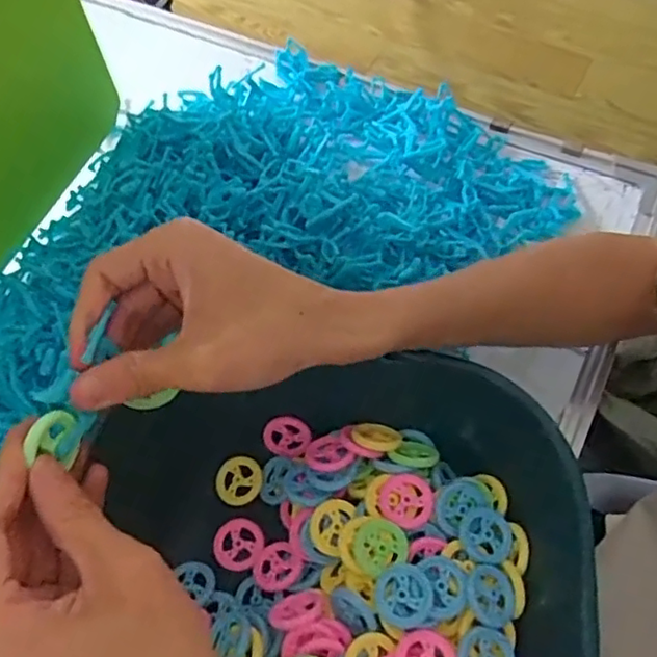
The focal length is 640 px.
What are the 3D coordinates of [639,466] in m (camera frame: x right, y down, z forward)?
(0.325, 0.144, 0.671)

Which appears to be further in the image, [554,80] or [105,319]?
[554,80]

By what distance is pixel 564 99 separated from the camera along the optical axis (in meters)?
1.225

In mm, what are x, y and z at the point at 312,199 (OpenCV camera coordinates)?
(-11, -92, 457)

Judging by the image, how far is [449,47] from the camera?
4.203ft

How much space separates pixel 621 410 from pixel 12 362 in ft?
1.927

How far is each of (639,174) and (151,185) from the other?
0.379 meters

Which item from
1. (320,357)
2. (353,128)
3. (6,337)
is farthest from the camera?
(353,128)

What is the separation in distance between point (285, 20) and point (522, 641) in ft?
4.296

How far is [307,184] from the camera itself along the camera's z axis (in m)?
0.465

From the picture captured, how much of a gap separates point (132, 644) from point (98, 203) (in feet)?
1.132

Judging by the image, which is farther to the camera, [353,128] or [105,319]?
[353,128]

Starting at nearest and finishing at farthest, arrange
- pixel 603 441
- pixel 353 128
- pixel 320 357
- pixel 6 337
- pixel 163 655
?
1. pixel 163 655
2. pixel 320 357
3. pixel 6 337
4. pixel 353 128
5. pixel 603 441

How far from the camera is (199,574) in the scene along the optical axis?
374 mm

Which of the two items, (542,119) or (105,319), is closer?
(105,319)

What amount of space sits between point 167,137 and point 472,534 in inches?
14.20

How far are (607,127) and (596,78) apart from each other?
0.108 meters

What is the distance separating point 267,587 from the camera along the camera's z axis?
1.194 feet

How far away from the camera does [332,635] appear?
1.064 ft

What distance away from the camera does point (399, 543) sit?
1.123ft

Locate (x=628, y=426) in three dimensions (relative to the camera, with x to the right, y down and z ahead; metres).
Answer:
(0.315, 0.103, 0.676)

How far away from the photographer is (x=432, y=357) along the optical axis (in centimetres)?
34.4

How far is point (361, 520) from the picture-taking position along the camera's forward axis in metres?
0.350
